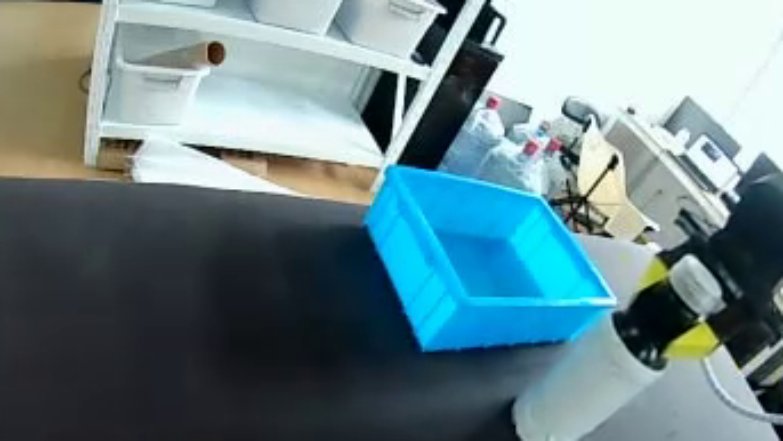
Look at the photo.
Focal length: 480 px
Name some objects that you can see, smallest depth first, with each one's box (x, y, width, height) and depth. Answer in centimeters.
blue plastic object: [365, 167, 249, 185]; 52.0 cm
cardboard tube: [132, 41, 94, 28]; 127.0 cm
white storage bin: [105, 55, 105, 71]; 128.0 cm
white metal shelf: [100, 69, 284, 100]; 156.0 cm
computer monitor: [662, 96, 80, 64]; 229.2 cm

